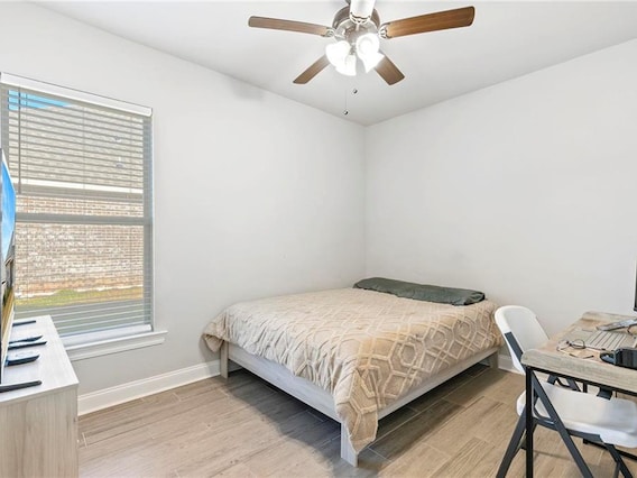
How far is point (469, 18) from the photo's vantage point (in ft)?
5.41

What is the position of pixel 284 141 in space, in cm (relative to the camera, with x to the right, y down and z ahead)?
(-36, -101, 331)

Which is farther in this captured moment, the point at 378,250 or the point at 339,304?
the point at 378,250

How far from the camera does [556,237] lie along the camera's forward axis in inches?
110

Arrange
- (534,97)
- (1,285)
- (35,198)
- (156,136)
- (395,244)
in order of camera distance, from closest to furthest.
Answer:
(1,285) → (35,198) → (156,136) → (534,97) → (395,244)

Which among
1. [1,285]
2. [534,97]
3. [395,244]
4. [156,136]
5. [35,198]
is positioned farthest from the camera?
[395,244]

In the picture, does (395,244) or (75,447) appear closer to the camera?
(75,447)

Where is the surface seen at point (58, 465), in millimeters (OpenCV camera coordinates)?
(-855, 743, 1015)

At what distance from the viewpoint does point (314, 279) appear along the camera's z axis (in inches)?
142

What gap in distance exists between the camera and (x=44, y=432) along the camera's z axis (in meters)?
1.00

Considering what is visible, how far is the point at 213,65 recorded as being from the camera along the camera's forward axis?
8.79 ft

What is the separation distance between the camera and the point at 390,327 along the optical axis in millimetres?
2093

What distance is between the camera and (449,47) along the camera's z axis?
2478 millimetres

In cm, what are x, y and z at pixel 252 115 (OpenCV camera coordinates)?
(-63, -118, 303)

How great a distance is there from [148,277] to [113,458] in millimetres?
1184

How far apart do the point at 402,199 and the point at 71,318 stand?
3.35m

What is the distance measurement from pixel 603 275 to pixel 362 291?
2.02 m

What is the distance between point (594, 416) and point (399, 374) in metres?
0.85

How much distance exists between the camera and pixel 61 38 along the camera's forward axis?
79.8 inches

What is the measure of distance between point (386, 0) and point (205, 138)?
168 centimetres

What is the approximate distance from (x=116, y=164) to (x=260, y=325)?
1.59m

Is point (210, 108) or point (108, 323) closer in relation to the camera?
point (108, 323)

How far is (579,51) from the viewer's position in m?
2.59
